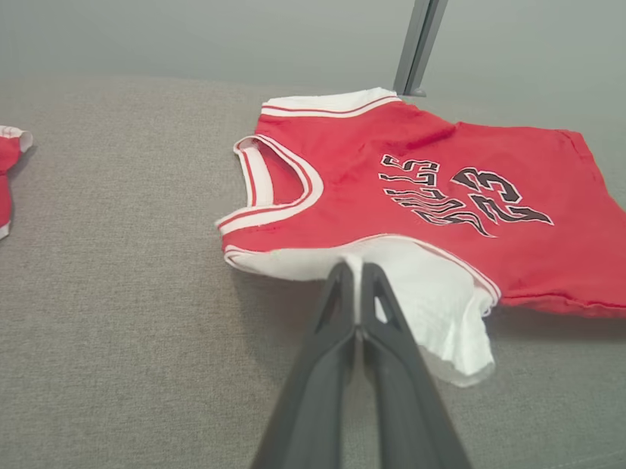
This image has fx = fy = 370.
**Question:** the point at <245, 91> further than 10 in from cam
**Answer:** Yes.

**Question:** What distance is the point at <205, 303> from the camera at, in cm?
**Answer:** 27.7 cm.

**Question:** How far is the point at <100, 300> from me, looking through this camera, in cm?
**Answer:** 27.4 cm.

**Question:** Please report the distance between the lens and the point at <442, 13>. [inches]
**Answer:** 28.3 in.

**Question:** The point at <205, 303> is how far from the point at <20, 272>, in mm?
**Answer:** 132 mm.

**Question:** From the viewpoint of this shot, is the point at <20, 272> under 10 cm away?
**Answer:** No.

